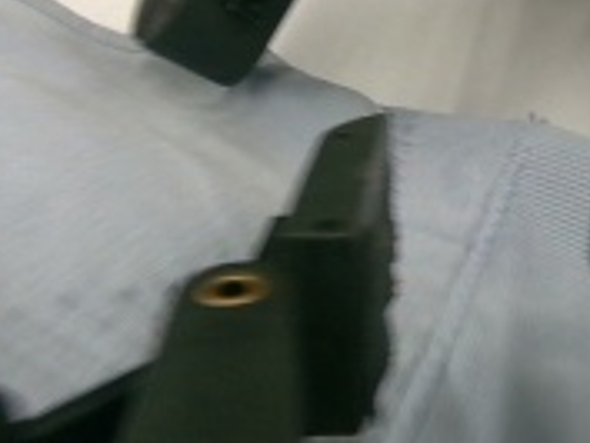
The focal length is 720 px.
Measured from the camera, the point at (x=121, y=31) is 29.5 cm away.
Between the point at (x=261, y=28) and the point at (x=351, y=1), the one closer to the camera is the point at (x=261, y=28).
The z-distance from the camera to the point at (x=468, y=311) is 16.6 cm.
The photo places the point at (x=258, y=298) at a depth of 7.8 cm.
